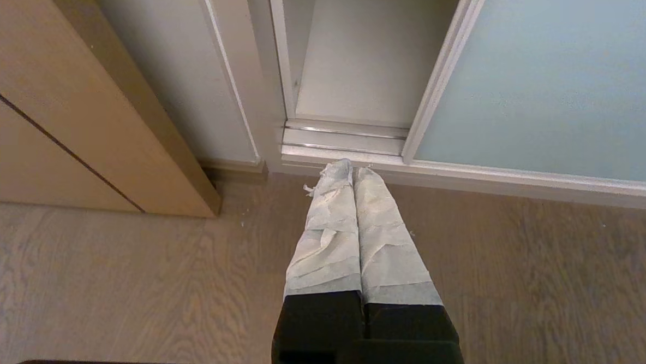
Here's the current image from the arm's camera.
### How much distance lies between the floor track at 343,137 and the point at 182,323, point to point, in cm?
Somewhere around 50.2 cm.

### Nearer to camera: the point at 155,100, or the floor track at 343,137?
The point at 155,100 is the nearer one.

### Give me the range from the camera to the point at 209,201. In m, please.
Estimated at 0.699 m.

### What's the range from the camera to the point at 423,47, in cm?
It's 89.3 cm away.

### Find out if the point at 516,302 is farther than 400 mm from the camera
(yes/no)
yes

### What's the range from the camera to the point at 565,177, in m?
Looks like 0.748 m.

